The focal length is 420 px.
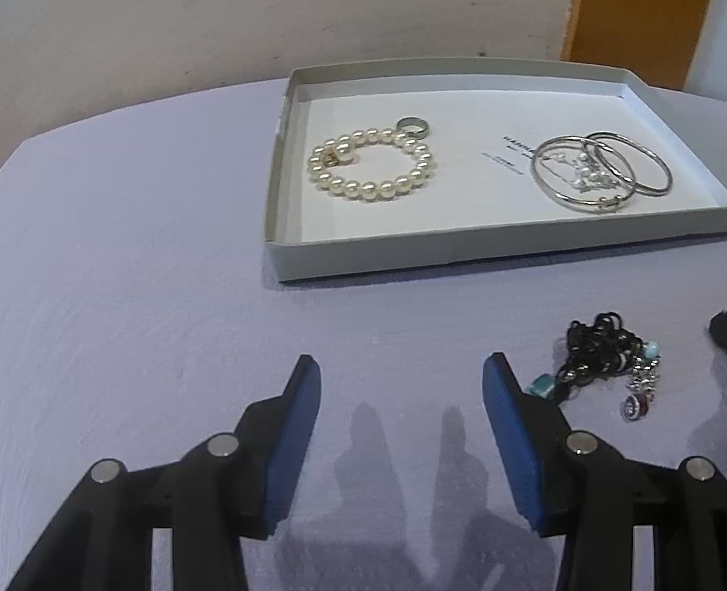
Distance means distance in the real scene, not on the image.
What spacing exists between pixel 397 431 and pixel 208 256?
0.435 feet

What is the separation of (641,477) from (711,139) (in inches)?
15.03

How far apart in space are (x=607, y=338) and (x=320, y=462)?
12.2 centimetres

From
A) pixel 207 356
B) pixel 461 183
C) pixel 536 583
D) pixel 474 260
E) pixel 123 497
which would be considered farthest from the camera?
pixel 461 183

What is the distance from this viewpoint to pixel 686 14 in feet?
0.822

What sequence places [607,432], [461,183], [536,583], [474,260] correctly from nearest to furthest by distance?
[536,583] < [607,432] < [474,260] < [461,183]

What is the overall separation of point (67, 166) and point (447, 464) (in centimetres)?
37.0

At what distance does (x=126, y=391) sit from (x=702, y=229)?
320 mm

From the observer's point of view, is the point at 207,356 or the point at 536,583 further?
the point at 207,356

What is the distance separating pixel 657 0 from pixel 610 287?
32.7 centimetres

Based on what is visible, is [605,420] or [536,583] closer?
[536,583]

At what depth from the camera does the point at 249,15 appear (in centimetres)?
30.1

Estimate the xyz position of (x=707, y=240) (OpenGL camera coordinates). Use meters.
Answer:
(0.216, 0.031, -0.194)

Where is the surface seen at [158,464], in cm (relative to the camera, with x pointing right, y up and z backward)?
(-8.4, -6.9, -14.5)

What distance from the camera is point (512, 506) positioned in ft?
0.423

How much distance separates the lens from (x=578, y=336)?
0.492 ft

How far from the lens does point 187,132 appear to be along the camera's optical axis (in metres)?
0.293

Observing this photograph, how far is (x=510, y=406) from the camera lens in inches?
3.48

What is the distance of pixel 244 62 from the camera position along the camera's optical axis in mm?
340

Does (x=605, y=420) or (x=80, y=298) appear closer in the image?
(x=605, y=420)

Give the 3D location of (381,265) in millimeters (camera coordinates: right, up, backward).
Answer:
(8, 13, -187)

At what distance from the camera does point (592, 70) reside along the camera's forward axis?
0.934ft

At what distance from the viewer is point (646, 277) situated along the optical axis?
7.17 inches
